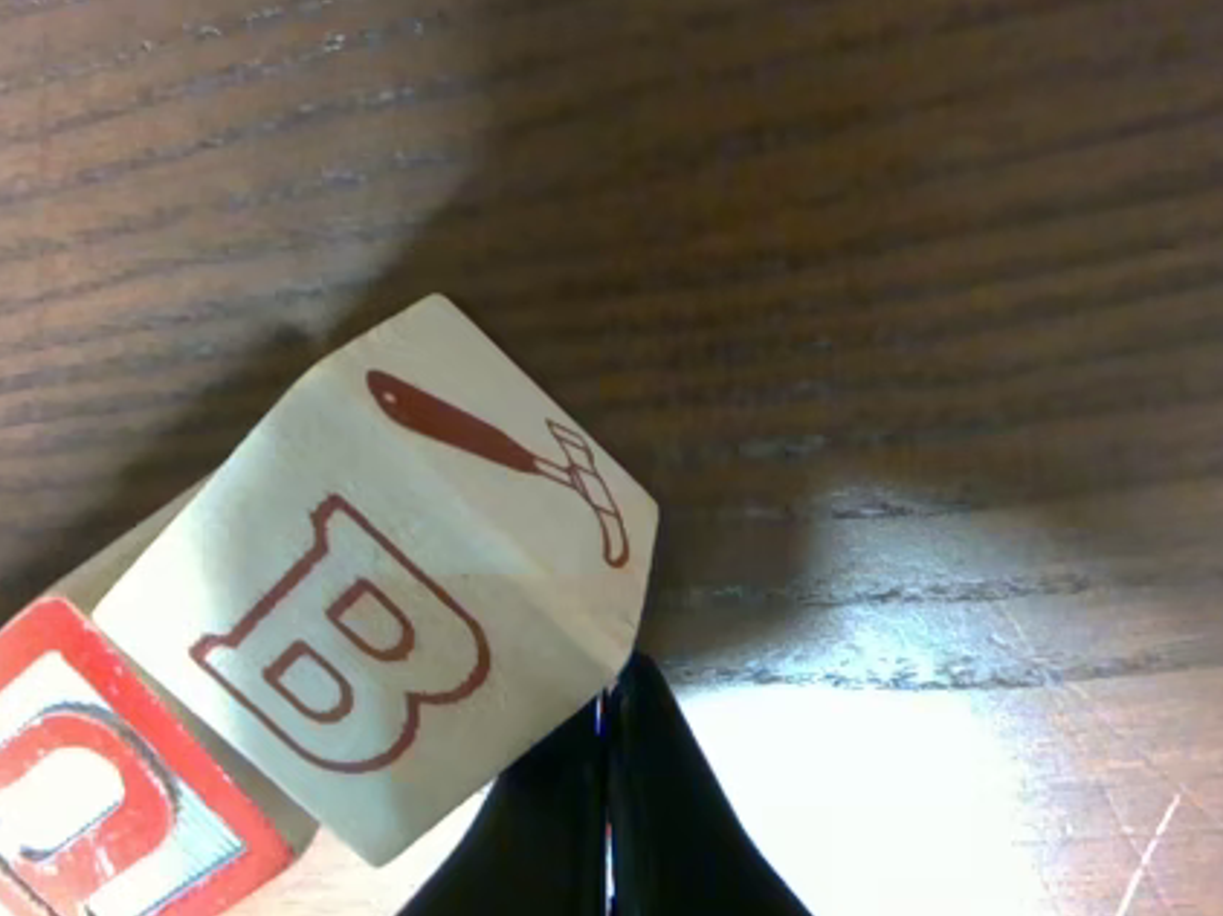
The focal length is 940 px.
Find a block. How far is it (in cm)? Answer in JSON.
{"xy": [378, 604], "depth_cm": 6.6}
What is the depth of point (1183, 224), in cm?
8.0
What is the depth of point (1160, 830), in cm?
9.8
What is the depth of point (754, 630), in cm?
9.8
